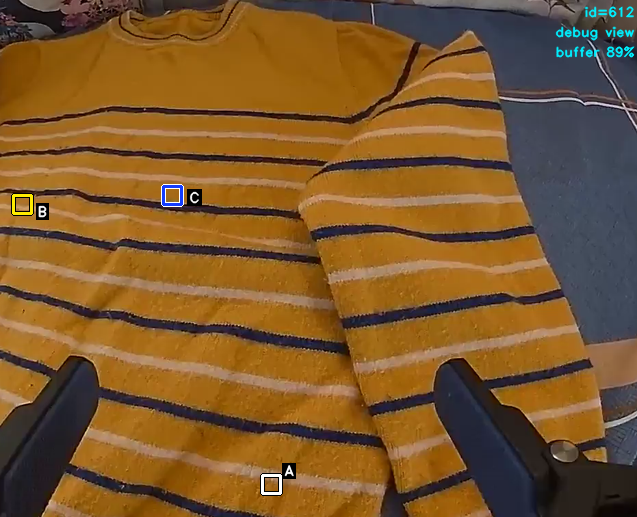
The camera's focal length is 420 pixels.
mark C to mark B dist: 11.7 centimetres
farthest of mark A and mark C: mark C
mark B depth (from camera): 23.8 centimetres
